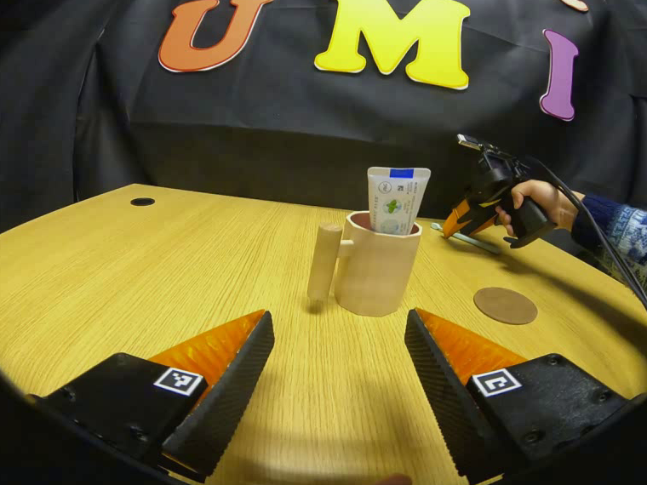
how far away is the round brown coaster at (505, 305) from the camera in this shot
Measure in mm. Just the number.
265
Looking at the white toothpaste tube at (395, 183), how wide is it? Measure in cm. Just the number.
4.0
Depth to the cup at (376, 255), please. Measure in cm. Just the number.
21.7
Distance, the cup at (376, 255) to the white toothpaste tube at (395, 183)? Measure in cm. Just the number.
7.0
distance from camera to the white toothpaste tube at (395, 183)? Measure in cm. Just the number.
19.4
